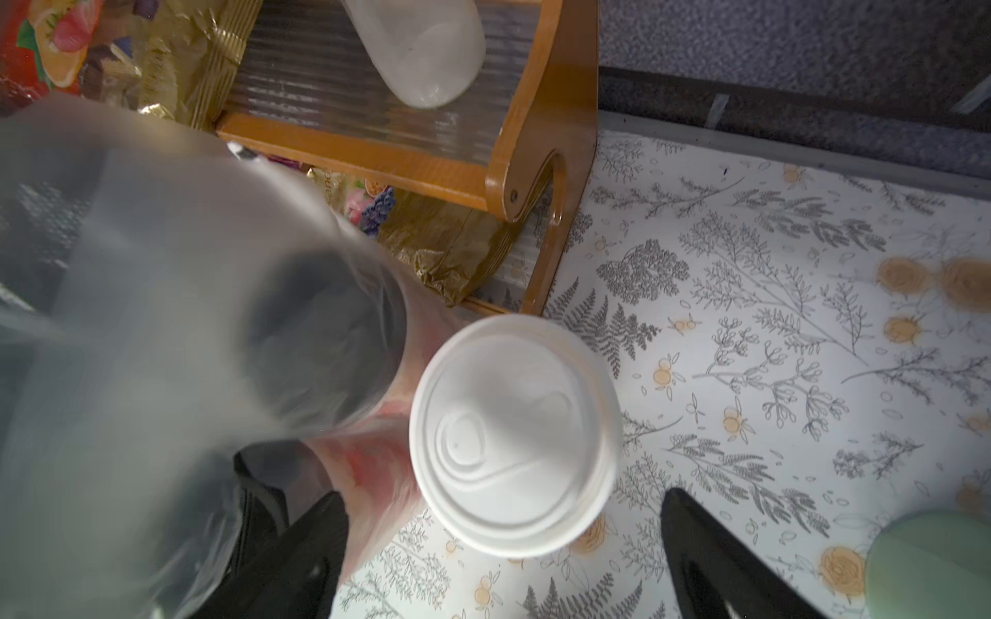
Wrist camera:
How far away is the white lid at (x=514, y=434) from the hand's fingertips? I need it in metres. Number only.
0.037

